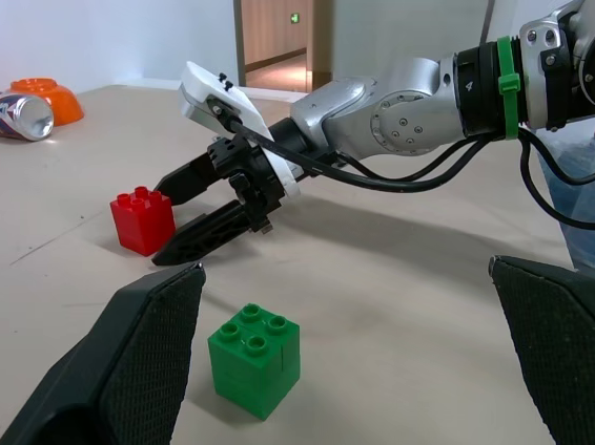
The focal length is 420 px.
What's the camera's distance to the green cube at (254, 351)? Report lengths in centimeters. 18 centimeters
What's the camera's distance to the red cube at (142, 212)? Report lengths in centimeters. 29 centimeters
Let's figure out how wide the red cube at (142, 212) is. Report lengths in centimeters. 4 centimeters
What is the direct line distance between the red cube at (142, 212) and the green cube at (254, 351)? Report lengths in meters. 0.16 meters
